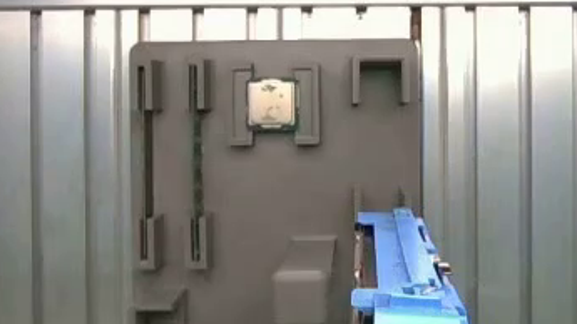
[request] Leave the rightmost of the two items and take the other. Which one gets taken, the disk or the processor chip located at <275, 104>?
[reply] The processor chip.
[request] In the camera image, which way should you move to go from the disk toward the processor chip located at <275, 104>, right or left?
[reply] Left.
